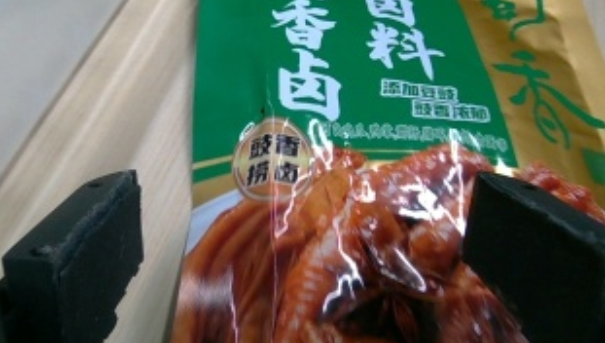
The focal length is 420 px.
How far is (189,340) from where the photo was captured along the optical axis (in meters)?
0.10

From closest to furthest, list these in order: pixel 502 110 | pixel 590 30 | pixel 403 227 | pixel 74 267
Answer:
1. pixel 74 267
2. pixel 403 227
3. pixel 502 110
4. pixel 590 30

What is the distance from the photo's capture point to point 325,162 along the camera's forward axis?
12.4 cm

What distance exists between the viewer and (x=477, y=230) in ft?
0.30

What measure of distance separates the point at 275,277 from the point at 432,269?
0.134ft

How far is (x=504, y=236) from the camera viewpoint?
8.6 centimetres

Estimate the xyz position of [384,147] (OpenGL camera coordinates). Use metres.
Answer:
(0.024, 0.007, -0.131)

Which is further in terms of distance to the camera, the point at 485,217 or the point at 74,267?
the point at 485,217

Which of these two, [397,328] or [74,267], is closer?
[74,267]

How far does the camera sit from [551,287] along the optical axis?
0.249 ft

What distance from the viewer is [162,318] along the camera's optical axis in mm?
108

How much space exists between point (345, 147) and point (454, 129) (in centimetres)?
3.7

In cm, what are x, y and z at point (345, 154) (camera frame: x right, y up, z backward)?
(1.2, 0.5, -12.6)

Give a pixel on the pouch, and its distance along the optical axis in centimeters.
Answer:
(360, 176), 12.4 centimeters

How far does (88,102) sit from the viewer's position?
0.424ft

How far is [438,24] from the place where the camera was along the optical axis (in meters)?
0.17

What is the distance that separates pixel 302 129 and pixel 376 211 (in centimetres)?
3.2

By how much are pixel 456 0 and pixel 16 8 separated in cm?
16.5
